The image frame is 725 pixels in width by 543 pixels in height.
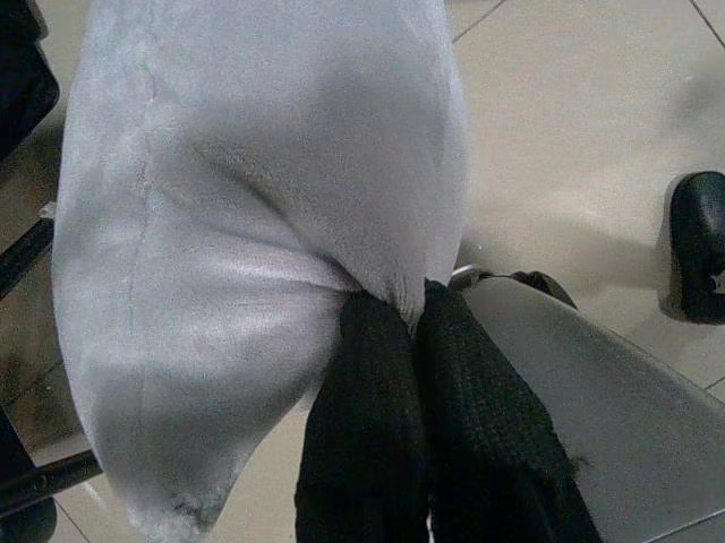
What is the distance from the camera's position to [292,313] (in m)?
0.095

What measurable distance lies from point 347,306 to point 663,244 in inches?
24.40

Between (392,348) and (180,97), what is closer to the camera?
(392,348)

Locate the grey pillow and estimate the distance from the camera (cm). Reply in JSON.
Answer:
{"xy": [248, 225], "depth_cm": 9.3}

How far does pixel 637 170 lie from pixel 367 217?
0.592 meters

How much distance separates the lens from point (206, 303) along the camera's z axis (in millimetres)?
95

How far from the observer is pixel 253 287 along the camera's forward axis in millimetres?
95

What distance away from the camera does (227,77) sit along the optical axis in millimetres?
93

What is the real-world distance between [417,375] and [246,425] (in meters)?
0.042

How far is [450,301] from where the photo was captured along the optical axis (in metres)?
0.080

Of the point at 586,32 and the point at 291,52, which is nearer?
the point at 291,52

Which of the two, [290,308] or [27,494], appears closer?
[290,308]

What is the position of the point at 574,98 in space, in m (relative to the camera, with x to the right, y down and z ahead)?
(0.255, -0.210, 0.562)

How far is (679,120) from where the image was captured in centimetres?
55.2

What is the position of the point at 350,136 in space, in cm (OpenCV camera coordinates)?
(-0.3, -2.6, 8.8)

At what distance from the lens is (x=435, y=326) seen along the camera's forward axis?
75 millimetres

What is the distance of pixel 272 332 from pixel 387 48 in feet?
0.212

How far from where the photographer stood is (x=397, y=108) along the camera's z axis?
95 mm
